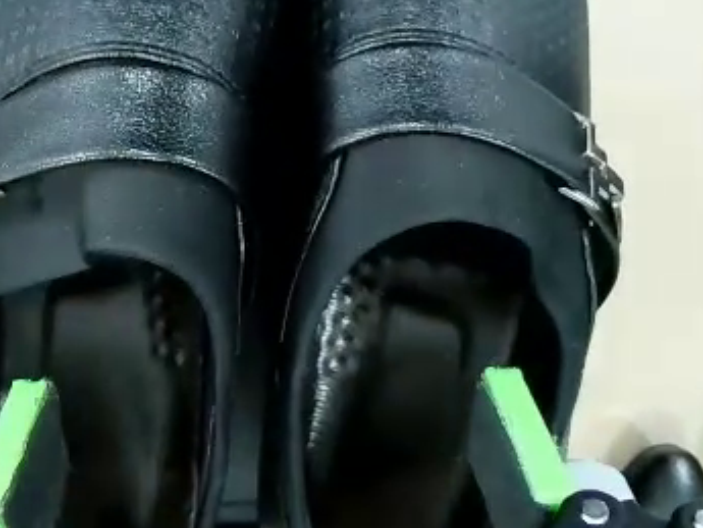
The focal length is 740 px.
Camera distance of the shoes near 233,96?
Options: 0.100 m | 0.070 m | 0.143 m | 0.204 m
0.143 m

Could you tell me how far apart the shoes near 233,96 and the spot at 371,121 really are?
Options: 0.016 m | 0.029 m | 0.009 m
0.029 m

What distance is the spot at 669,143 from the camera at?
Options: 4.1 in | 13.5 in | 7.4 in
13.5 in

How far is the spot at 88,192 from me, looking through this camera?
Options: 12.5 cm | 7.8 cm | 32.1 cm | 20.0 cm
12.5 cm

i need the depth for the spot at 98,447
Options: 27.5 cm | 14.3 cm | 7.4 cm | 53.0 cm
14.3 cm

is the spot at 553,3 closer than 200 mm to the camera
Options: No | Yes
Yes

